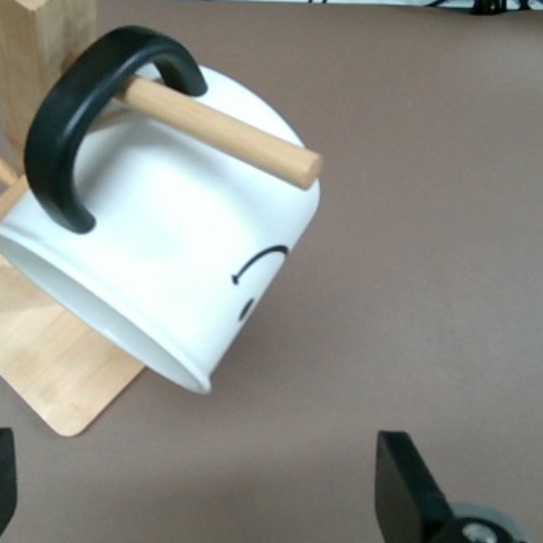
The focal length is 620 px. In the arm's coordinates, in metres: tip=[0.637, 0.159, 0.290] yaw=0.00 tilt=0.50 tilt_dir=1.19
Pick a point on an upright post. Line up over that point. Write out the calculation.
Upright post: pixel (24, 5)
Spot straight below the gripper: (142, 469)
Gap right in the picture ≈ -0.049 m
Gap up in the picture ≈ 0.104 m
Picture right, in the arm's axes = (cos(yaw), sin(yaw)) = (cos(0.00), sin(0.00)) = (1.000, 0.000)
Picture up, in the arm's axes = (-sin(yaw), cos(yaw)) = (0.000, 1.000)
Move = gap right × picture right + gap up × picture up = -0.049 × (1.000, 0.000) + 0.104 × (0.000, 1.000) = (-0.049, 0.104) m
New position = tip + move = (0.637, 0.159) + (-0.049, 0.104) = (0.588, 0.263) m
Distance to move = √((-0.049)² + 0.104²) = 0.115 m
Lined up already (within 0.02 m)? 0.115 ≥ 0.02, so no
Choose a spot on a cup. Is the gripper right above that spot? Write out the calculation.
Cup: pixel (165, 243)
Spot straight below the gripper: (142, 469)
Gap right in the picture ≈ -0.010 m (measured parallel to the ground, though from here the point appears right of the landing spot)
Gap up in the picture ≈ 0.063 m
Picture right, in the arm's axes = (cos(yaw), sin(yaw)) = (cos(0.00), sin(0.00)) = (1.000, 0.000)
Picture up, in the arm's axes = (-sin(yaw), cos(yaw)) = (0.000, 1.000)
Move = gap right × picture right + gap up × picture up = -0.010 × (1.000, 0.000) + 0.063 × (0.000, 1.000) = (-0.010, 0.063) m
New position = tip + move = (0.637, 0.159) + (-0.010, 0.063) = (0.627, 0.222) m
Distance to move = √((-0.010)² + 0.063²) = 0.064 m
Lined up (within 0.02 m)? 0.064 ≥ 0.02, so no
